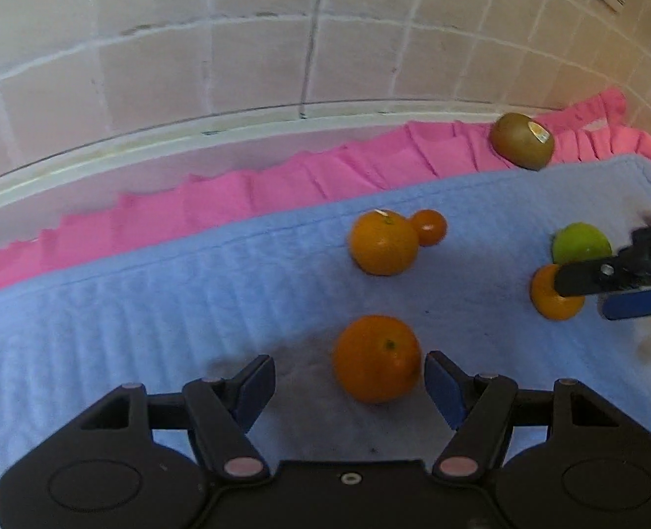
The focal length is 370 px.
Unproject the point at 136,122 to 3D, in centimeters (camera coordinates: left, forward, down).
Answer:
(13.3, 21.8, -9.9)

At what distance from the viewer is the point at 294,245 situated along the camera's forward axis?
21.9 centimetres

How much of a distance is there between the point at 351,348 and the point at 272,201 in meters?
0.118

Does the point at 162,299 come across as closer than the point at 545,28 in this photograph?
Yes

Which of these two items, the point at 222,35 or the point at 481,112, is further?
the point at 481,112

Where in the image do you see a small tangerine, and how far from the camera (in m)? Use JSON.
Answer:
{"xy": [428, 227], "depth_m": 0.227}

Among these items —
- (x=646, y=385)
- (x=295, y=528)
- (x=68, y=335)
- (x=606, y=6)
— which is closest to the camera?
(x=295, y=528)

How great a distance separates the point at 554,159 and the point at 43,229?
49.2 centimetres

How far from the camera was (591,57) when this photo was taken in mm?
317

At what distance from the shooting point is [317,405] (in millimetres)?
164

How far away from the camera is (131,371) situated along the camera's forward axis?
15.8 cm

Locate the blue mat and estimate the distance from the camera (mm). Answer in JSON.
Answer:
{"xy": [152, 321], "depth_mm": 176}

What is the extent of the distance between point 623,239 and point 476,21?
26.2 cm

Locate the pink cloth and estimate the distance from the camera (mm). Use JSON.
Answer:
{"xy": [299, 178], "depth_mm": 257}

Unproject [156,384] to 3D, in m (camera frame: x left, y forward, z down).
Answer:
(0.082, 0.157, 0.057)

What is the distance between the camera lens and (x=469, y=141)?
30.5cm

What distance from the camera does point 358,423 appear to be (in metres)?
0.161

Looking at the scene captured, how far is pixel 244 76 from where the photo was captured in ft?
0.749

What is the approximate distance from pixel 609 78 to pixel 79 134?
0.625 m

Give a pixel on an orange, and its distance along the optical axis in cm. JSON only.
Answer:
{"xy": [376, 358], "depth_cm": 15.5}

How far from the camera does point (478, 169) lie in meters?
0.299

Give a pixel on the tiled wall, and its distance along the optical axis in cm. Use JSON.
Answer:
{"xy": [250, 25], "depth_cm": 19.9}
